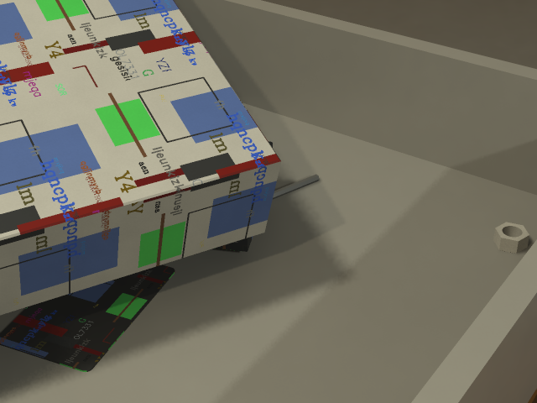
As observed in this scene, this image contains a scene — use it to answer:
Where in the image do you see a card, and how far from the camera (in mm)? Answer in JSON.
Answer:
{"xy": [84, 320], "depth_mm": 478}

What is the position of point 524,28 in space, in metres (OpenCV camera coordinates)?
(0.638, -0.429, 2.417)

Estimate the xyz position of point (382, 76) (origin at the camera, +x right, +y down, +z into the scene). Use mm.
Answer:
(70, -77, 597)

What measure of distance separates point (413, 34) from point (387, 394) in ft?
6.703

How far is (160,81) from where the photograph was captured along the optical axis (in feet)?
1.566

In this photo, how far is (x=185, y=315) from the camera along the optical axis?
48.2cm

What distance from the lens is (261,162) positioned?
0.452 m

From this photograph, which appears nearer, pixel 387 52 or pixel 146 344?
pixel 146 344

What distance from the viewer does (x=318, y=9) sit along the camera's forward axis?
2.528 metres

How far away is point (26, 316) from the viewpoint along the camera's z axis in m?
0.480

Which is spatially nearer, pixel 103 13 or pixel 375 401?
pixel 375 401

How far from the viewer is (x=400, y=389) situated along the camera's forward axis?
438 millimetres

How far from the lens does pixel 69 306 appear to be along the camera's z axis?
486 millimetres

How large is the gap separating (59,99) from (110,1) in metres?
0.079

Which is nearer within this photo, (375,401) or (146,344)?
(375,401)

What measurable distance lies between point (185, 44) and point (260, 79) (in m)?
0.160

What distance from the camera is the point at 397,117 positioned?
0.605m

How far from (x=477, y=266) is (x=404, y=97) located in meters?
0.129
